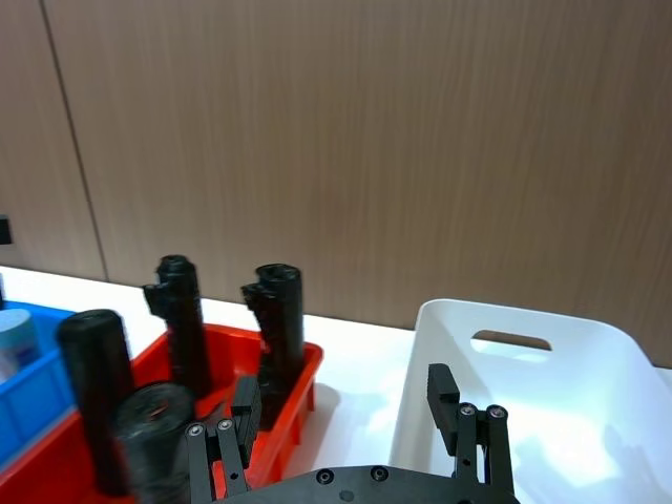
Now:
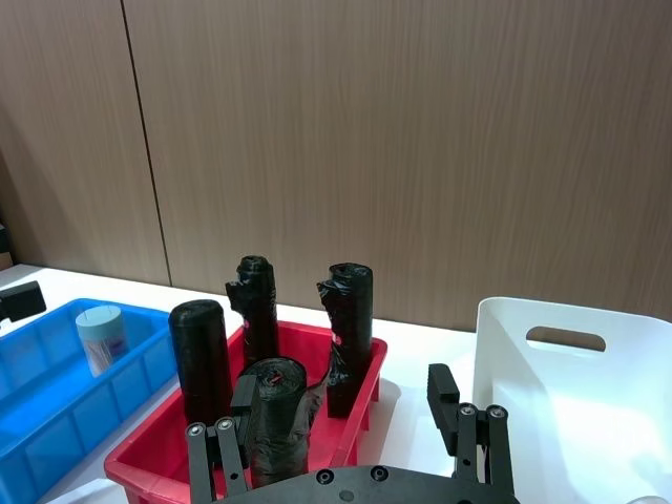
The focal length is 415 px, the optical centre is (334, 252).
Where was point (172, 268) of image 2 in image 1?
[108, 262]
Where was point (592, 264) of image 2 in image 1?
[543, 261]
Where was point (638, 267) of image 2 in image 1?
[588, 264]
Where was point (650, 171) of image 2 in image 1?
[601, 165]
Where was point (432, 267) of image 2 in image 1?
[380, 263]
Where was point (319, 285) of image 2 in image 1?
[244, 288]
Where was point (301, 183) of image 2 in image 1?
[241, 172]
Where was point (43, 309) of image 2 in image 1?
out of view
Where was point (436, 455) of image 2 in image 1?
hidden
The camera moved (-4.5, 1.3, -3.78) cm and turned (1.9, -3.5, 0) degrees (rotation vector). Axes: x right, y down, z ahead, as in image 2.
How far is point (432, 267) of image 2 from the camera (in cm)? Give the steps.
Same point in image 1: (380, 263)
Lens distortion: small
With the camera's turn undone = (380, 263) rotated by (-1.9, 3.5, 0) degrees = (406, 277)
Disparity in x = 406 - 432 = -26 px
Pixels from centre = 406 - 334 = 72 px
Depth = (focal length · move right - pixels from centre · move ahead) / disparity = (415 · (-4.5) - 72 · (-3.78)) / (-26) = (-1867.5 - (-272.16)) / (-26) = -1595.34 / (-26) = 61.4 cm
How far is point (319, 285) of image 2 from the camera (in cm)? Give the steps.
Same point in image 1: (244, 288)
Lens distortion: small
With the camera's turn undone = (244, 288) rotated by (-1.9, 3.5, 0) degrees = (270, 301)
Disparity in x = 270 - 319 = -49 px
Pixels from centre = 270 - 334 = -64 px
Depth = (focal length · move right - pixels from centre · move ahead) / disparity = (415 · (-4.5) - (-64) · (-3.78)) / (-49) = (-1867.5 - 241.92) / (-49) = -2109.42 / (-49) = 43.0 cm
